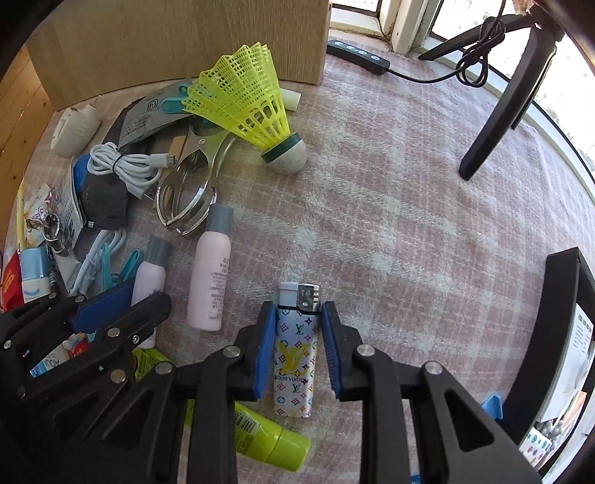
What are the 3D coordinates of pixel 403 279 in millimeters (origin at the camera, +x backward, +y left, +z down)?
(-137, -68, 20)

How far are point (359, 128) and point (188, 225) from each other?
5.72 inches

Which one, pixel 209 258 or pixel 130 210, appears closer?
pixel 209 258

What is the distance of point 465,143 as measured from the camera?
156 mm

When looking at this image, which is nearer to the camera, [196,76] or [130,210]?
[130,210]

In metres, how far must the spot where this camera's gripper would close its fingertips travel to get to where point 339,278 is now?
0.03

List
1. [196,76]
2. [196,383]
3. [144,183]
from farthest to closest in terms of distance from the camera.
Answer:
[196,76]
[144,183]
[196,383]

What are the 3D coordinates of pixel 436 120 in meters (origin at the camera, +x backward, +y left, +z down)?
(-0.160, -0.128, -0.119)

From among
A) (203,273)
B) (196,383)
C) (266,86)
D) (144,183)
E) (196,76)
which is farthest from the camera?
(196,76)

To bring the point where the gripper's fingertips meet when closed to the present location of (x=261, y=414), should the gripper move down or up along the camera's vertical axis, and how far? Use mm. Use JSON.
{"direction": "down", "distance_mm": 74}

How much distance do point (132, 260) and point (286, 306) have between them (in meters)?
0.11

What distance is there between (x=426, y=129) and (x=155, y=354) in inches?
10.85

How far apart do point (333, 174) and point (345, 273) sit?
67 millimetres

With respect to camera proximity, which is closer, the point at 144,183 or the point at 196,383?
the point at 196,383

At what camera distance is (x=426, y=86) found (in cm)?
16.9

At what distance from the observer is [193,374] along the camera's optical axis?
6.8cm

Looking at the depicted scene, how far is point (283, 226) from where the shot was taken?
14.4cm

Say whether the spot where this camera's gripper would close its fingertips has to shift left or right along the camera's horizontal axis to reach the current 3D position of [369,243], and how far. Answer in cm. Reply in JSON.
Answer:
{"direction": "right", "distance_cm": 4.4}

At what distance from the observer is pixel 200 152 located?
0.452 feet

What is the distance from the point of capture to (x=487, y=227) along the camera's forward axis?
5.59 inches

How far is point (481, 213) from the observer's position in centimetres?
14.4

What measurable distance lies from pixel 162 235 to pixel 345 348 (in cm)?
13.9

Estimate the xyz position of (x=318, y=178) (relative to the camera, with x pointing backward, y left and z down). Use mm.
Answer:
(-149, -14, -47)

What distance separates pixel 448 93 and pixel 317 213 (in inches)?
8.51

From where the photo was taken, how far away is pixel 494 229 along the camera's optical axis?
14.2 centimetres

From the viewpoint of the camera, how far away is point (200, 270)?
0.386ft

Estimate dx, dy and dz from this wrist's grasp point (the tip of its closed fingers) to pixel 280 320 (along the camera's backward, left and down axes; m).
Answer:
(0.010, 0.010, 0.002)
